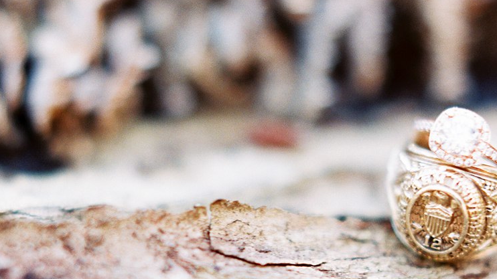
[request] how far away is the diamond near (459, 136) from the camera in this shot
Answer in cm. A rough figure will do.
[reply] 13 cm
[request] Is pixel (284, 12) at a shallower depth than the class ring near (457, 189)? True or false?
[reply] False
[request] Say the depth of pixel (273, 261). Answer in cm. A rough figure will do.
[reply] 12 cm
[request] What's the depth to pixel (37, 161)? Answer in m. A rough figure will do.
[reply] 0.15 m
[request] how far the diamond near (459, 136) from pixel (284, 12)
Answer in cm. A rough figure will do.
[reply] 6 cm
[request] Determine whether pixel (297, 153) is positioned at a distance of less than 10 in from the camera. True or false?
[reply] True
